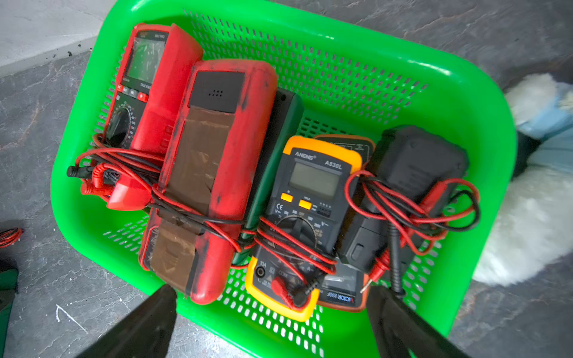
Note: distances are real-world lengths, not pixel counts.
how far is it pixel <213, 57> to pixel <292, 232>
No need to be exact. 0.22 m.
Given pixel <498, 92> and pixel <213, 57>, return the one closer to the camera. Pixel <498, 92>.
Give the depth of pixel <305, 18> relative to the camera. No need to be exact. 0.17 m.
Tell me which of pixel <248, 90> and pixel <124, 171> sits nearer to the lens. Pixel <248, 90>.
